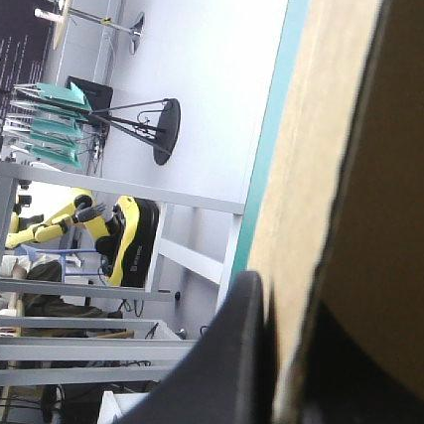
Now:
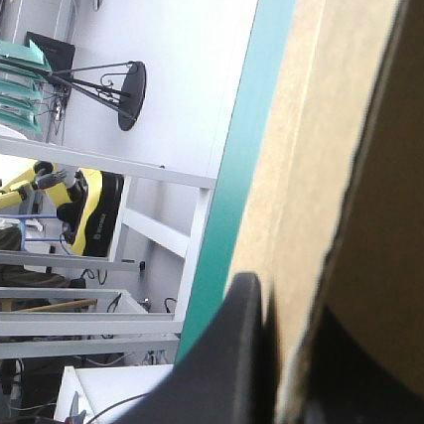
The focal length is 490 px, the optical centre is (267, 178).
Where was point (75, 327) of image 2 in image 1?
[113, 352]
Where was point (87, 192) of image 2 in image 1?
[125, 225]
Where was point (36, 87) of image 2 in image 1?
[77, 126]
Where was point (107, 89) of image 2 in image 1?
[143, 126]
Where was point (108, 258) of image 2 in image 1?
[145, 289]
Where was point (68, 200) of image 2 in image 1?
[106, 233]
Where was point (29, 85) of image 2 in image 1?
[70, 124]
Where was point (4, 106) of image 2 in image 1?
[47, 145]
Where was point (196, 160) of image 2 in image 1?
[228, 188]
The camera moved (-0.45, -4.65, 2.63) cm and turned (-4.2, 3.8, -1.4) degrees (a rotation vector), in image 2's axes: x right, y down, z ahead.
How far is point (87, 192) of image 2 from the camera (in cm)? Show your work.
In image 1: (125, 225)
Lens distortion: small
Without the rotation = (125, 225) rotated by (4.2, -3.8, 1.4) degrees = (89, 186)
Disparity in y = 186 - 192 = -6 px, too small to triangulate
Depth ≈ 326.7 cm
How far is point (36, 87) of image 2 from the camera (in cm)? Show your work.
In image 1: (77, 126)
Lens distortion: small
Without the rotation = (77, 126) rotated by (4.2, -3.8, 1.4) degrees = (38, 82)
Disparity in y = 82 - 87 = -5 px, too small to triangulate
Depth ≈ 327.4 cm
